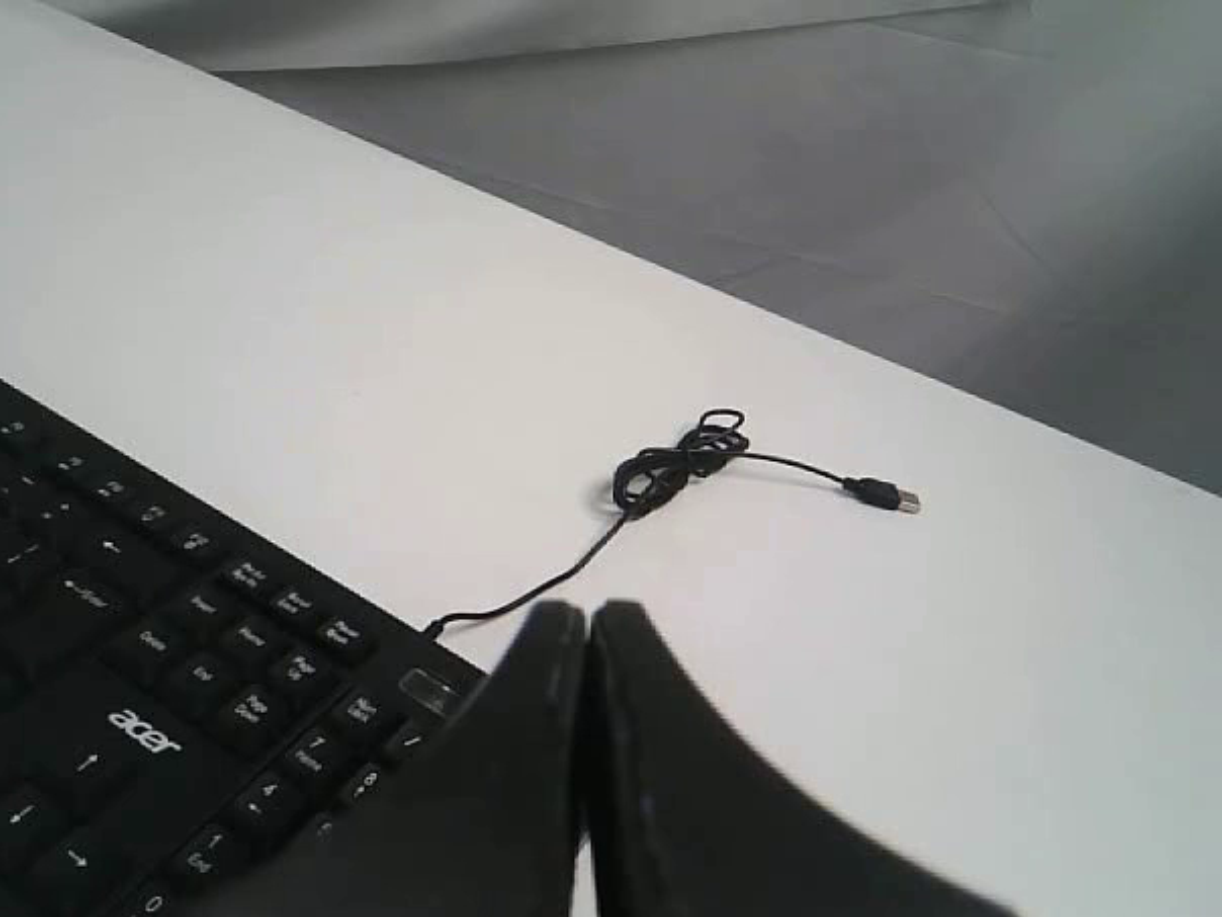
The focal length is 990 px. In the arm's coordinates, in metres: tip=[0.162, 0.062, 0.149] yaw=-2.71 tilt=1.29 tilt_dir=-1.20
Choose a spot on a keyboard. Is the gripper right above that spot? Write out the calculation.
Keyboard: pixel (162, 703)
Where the gripper would land: below the image
Error right in the image ~ -0.080 m
Error up in the image ~ 0.105 m
Image right, in the arm's axes = (cos(yaw), sin(yaw)) = (cos(-2.71), sin(-2.71)) = (-0.908, -0.418)
Image up, in the arm's axes = (-sin(yaw), cos(yaw)) = (0.418, -0.908)
Move = error right * image right + error up * image up = -0.080 * (-0.908, -0.418) + 0.105 * (0.418, -0.908) = (0.117, -0.062) m
Target = tip + move = (0.162, 0.062) + (0.117, -0.062) = (0.279, 0.000) m
Distance to move = sqrt(0.117**2 + (-0.062)**2) = 0.132 m
Lined up (within 0.02 m)? 0.132 >= 0.02, so no
